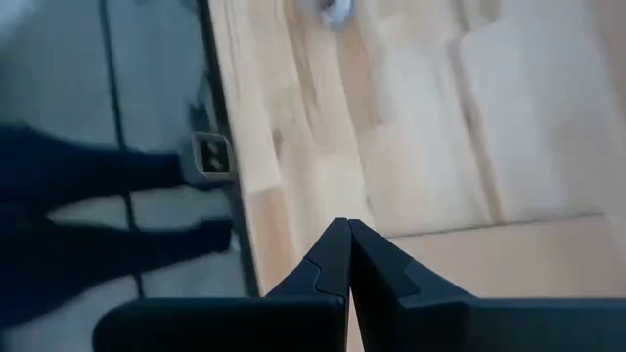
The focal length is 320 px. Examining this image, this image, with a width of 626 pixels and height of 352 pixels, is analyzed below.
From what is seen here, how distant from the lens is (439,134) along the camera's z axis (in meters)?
0.252

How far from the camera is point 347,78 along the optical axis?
0.290 m

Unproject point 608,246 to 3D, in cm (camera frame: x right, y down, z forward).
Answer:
(18.4, 4.4, 20.1)

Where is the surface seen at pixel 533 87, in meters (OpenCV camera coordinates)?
(0.151, -0.064, 0.222)

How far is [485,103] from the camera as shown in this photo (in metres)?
0.236

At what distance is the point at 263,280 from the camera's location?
13.02 inches

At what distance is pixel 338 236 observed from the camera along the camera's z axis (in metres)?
0.089

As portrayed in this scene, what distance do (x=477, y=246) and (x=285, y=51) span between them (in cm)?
25.2

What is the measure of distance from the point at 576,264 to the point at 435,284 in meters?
0.210

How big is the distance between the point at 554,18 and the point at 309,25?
0.199 meters

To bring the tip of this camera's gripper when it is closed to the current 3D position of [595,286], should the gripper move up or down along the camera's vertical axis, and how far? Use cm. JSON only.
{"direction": "down", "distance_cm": 5.1}

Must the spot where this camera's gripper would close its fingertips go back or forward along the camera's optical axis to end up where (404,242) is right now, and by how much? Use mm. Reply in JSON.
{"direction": "forward", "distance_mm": 153}

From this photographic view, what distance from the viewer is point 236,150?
0.353 metres

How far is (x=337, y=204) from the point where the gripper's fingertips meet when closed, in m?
0.184

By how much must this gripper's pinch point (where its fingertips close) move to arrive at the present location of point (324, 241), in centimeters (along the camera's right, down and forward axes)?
(-0.9, -0.2, -2.3)

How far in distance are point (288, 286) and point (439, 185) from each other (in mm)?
215

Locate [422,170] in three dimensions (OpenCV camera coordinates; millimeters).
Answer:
(83, -6, 258)

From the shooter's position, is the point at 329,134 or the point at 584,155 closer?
the point at 584,155

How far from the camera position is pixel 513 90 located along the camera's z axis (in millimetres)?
228

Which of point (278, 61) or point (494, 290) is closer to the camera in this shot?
point (494, 290)

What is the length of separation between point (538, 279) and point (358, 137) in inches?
6.73

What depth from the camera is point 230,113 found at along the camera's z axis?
358 millimetres

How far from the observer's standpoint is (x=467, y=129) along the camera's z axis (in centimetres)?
24.2

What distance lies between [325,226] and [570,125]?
20.1 centimetres

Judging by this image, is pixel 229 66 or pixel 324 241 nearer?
pixel 324 241

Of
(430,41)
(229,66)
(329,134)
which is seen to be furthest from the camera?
(229,66)

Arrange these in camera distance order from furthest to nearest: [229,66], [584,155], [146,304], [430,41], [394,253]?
[229,66] > [430,41] > [584,155] > [394,253] > [146,304]
